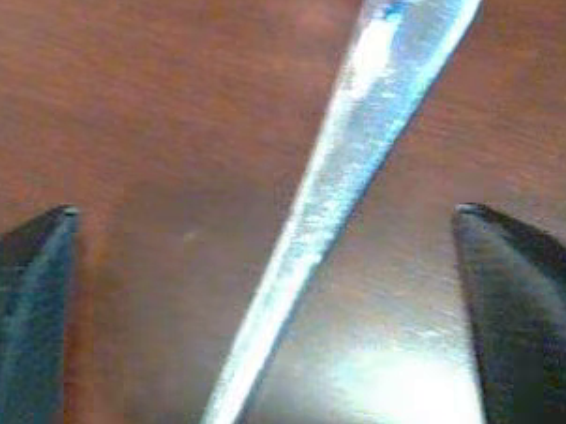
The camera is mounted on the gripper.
The spot at 403,209 sits 11.2cm from the camera.
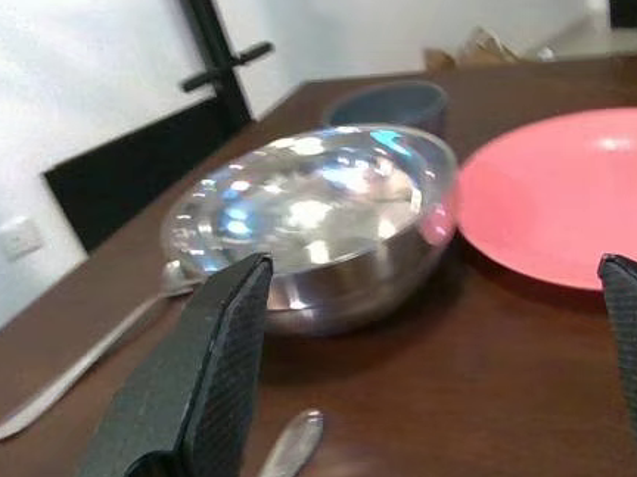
The spot at 43,398 sits 35.1cm from the camera.
